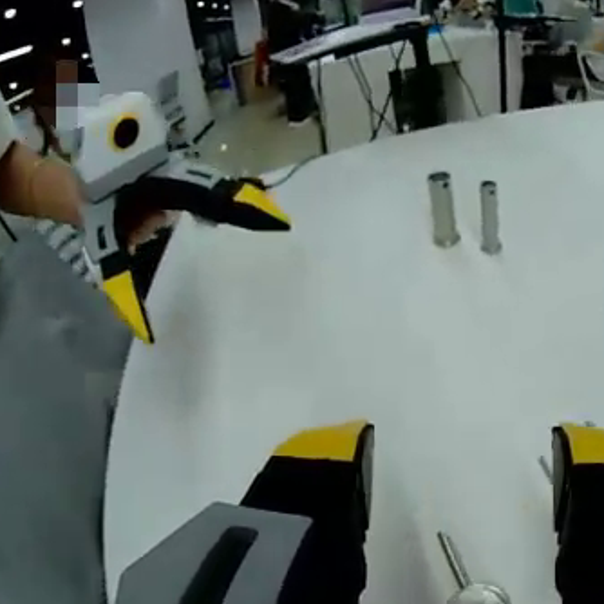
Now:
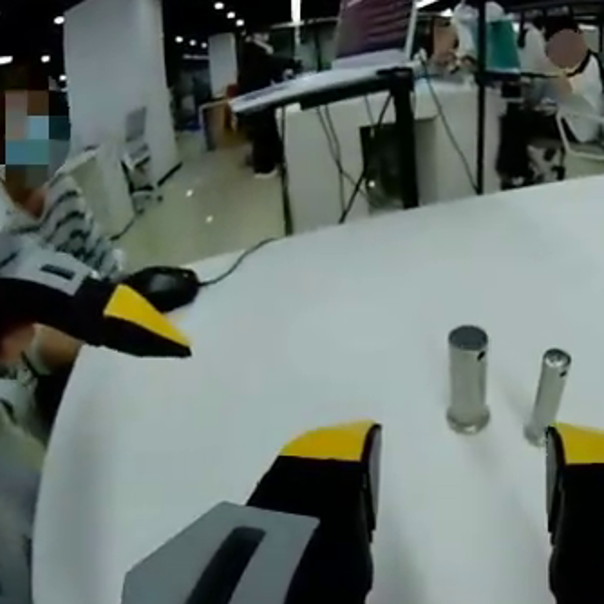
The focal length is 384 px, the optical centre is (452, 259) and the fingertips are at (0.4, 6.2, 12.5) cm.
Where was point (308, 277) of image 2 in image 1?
[349, 182]
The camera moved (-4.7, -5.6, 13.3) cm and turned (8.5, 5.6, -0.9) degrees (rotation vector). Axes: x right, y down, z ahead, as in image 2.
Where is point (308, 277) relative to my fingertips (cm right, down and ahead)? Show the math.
Match in image 1: (349, 182)
Lens distortion: too large to triangulate
Depth: about 34.6 cm
Right of the camera: about -13.7 cm
Down from the camera: about 1.7 cm
From the fingertips = (right, down, depth) - fingertips = (-13.7, 1.7, 34.6) - (0.4, 6.2, 12.5) = (-14.1, -4.5, 22.1) cm
Between the fingers? no
